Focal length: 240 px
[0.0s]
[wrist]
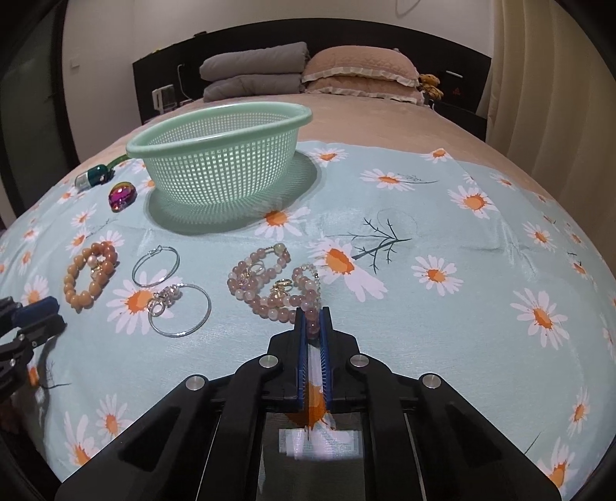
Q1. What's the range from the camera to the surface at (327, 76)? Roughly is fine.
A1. 41 in

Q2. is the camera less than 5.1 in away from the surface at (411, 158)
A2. nope

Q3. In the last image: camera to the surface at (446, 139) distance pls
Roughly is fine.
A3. 17 in

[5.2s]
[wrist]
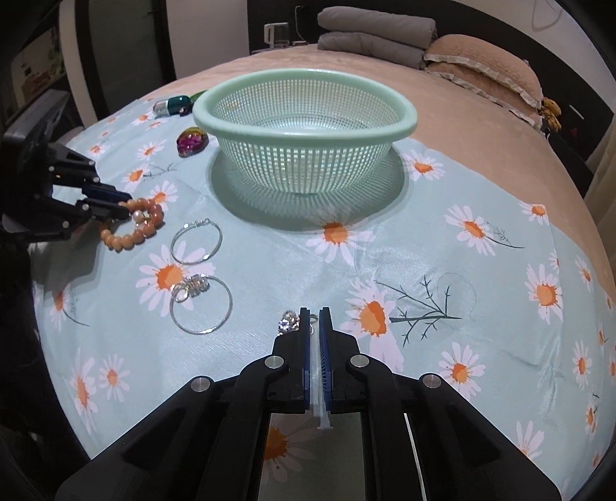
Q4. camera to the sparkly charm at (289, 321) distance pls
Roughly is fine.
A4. 6 in

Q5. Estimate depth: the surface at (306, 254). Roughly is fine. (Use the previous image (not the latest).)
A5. 7 in

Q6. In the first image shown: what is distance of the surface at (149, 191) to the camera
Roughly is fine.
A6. 10 in

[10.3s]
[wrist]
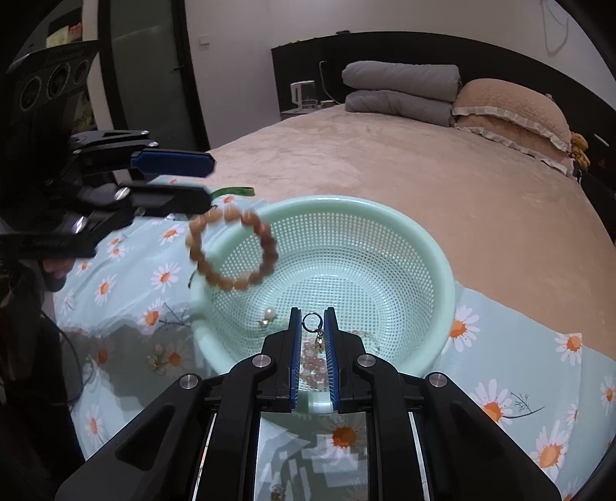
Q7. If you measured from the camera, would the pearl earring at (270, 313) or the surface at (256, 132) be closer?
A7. the pearl earring at (270, 313)

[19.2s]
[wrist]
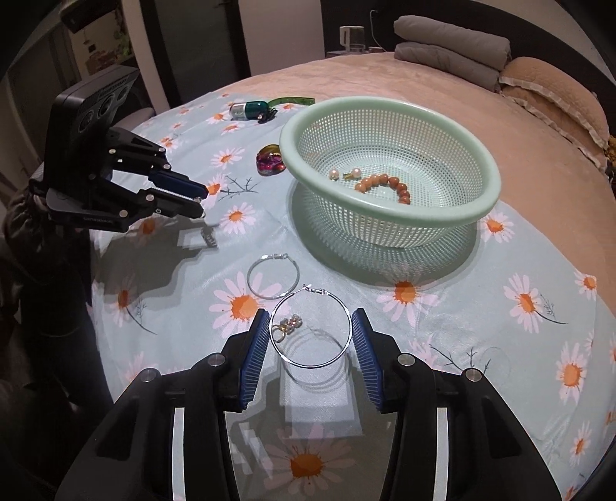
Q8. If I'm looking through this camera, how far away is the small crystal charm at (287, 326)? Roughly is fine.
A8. 7 in

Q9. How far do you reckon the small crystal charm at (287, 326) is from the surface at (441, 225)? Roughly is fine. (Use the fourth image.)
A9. 5 in

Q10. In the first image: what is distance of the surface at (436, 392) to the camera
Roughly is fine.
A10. 2 in

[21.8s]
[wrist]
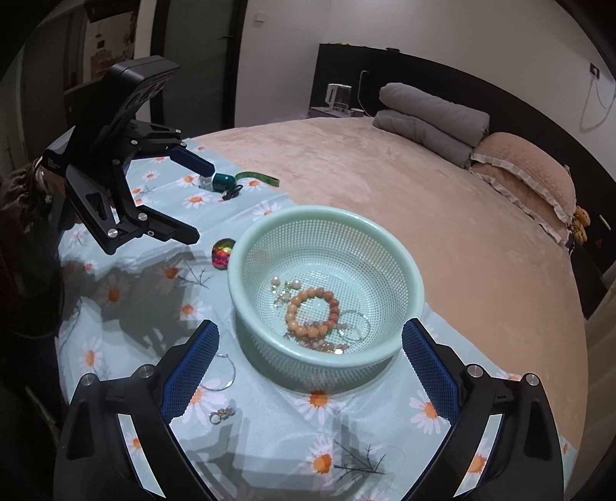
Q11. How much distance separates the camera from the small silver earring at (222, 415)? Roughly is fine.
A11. 7 in

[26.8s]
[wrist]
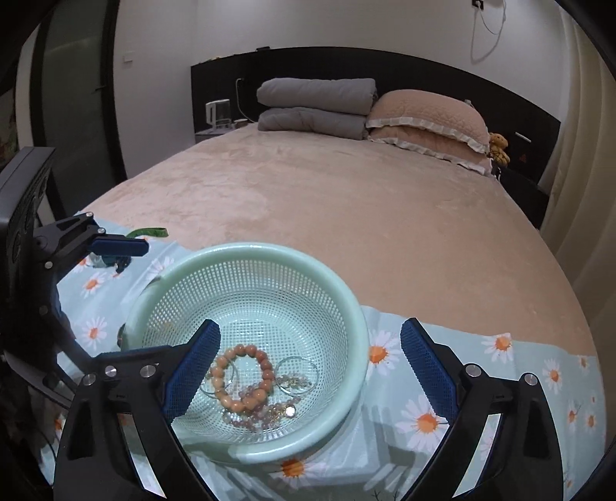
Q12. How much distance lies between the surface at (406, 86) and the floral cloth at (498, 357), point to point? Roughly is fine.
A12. 60 in

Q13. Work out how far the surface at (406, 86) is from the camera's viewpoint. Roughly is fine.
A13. 43 in

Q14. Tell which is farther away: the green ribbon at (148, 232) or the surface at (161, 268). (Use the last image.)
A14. the green ribbon at (148, 232)

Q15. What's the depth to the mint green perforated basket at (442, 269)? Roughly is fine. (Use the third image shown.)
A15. 6 in

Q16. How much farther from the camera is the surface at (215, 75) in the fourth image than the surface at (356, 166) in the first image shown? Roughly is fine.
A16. 41 in

